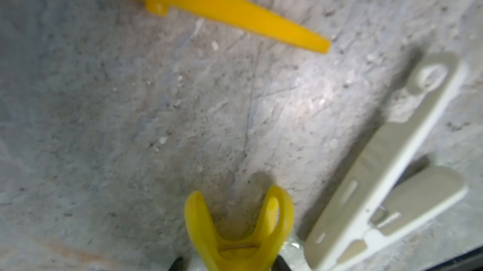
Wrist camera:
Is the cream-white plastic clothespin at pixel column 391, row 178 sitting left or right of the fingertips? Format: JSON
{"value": "right"}

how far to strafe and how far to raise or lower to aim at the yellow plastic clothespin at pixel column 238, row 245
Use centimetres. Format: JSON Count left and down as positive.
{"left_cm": -0.4, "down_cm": -1.4}

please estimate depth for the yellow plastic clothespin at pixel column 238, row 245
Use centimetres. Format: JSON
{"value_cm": 8.7}

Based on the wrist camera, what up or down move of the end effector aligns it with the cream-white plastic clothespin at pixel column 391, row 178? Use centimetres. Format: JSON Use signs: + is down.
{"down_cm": -4.8}

